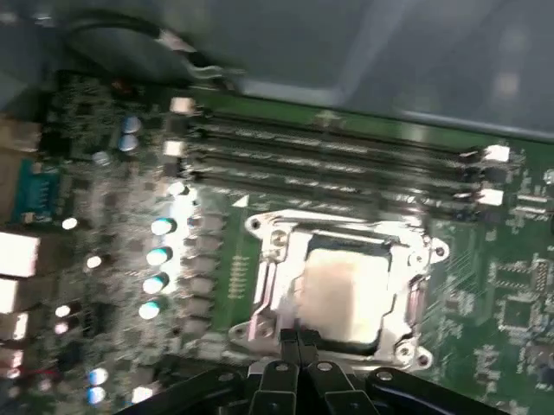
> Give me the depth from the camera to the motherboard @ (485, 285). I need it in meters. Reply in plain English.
It's roughly 0.177 meters from the lens.
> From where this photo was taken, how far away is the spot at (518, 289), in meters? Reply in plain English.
About 0.177 meters.
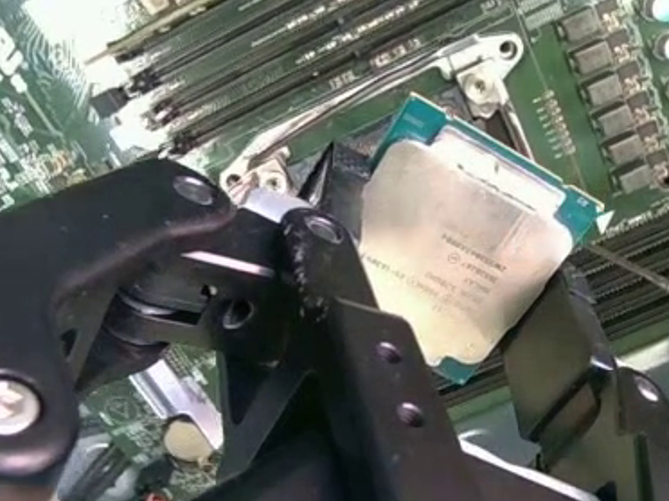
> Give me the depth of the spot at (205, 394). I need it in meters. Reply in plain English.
It's roughly 0.271 meters from the lens.
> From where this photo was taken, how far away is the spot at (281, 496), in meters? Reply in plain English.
About 0.071 meters.
